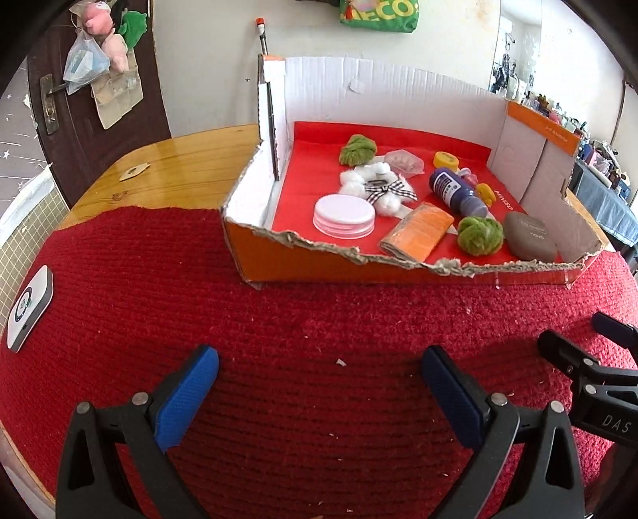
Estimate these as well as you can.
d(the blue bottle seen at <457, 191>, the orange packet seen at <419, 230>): 6 centimeters.
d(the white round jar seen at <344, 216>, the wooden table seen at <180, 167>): 24 centimeters.
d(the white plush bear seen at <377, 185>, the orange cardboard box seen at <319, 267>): 10 centimeters.
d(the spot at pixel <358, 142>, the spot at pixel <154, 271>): 20 centimeters.
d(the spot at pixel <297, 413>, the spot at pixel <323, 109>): 27 centimeters.
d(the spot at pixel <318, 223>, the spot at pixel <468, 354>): 12 centimeters.
